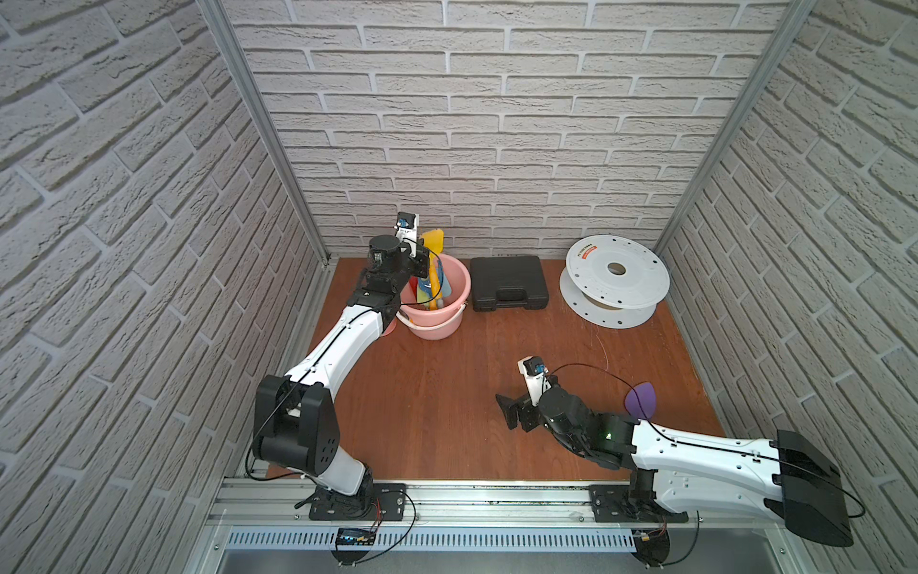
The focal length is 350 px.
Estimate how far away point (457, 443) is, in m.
0.840
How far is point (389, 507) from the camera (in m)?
0.749
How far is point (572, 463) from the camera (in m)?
0.813
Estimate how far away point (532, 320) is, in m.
1.070
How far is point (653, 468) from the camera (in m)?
0.541
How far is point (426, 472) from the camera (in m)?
0.801
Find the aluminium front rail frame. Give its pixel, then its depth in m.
(439, 526), 0.730 m
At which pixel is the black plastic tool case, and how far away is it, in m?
(520, 281), 1.099 m
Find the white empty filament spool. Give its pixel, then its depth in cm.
(616, 282), 103.8 cm
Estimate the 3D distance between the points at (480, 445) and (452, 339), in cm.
30.2
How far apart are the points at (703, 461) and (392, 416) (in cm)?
66.3
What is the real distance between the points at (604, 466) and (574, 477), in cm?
25.8
